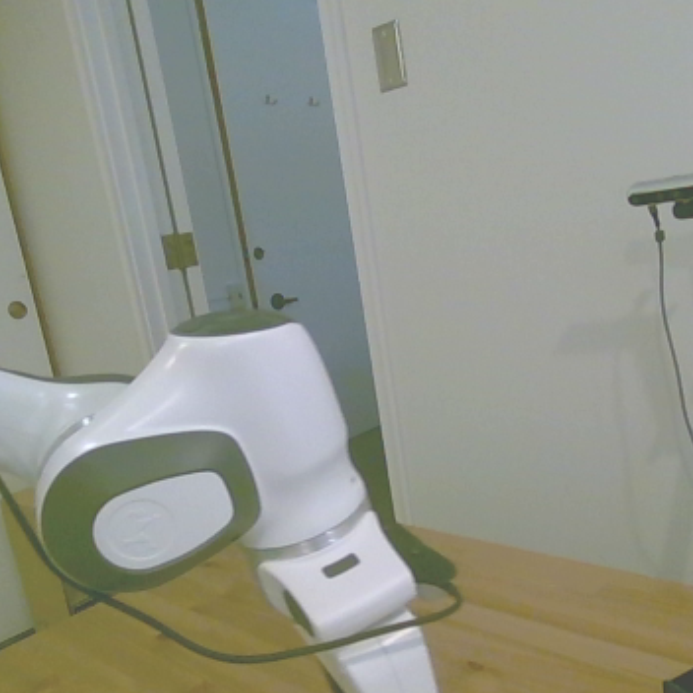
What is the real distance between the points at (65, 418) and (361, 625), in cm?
21.9
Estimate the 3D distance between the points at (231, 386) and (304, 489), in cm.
7.4
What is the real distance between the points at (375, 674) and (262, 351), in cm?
18.9
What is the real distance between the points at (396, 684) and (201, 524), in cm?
14.2
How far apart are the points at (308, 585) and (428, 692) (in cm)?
9.3
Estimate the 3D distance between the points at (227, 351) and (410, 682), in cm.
21.2
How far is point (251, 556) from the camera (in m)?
0.47
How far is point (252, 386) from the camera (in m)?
0.42
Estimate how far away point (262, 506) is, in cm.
42.8
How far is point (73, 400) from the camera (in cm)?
48.1
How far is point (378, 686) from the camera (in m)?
0.43
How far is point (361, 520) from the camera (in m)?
0.47
